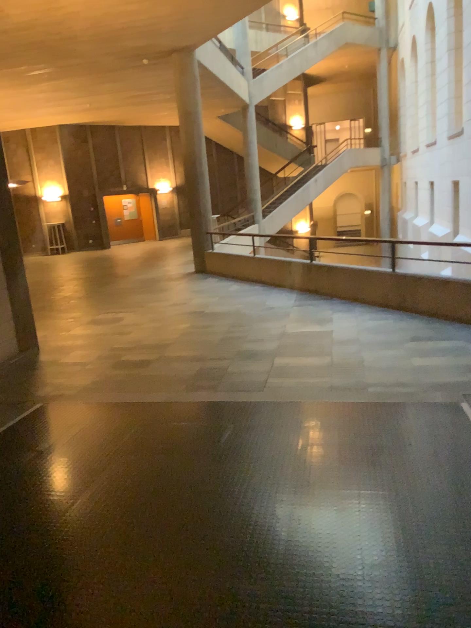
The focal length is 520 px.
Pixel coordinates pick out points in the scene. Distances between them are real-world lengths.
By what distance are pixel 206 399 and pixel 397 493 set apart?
2.08 meters

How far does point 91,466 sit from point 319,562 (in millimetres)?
1691

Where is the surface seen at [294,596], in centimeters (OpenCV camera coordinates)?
(24, 116, 207)

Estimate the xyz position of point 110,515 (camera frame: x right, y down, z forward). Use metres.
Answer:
(-0.66, 1.11, 2.75)

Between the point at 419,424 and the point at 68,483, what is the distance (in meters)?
2.39

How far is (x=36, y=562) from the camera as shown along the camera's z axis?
2.42 meters

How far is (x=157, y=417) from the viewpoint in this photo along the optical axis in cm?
414

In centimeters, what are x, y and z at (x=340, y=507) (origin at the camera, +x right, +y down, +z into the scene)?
(55, 104, 267)

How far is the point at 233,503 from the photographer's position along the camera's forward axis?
2791 millimetres

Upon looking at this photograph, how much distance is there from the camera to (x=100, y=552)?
245 cm

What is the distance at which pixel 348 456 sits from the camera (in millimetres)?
3246

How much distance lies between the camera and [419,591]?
2053mm

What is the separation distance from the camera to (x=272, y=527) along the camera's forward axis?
2541 millimetres

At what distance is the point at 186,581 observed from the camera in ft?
7.26

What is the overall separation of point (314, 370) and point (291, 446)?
5.20 feet

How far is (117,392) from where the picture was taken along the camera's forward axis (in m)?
4.80
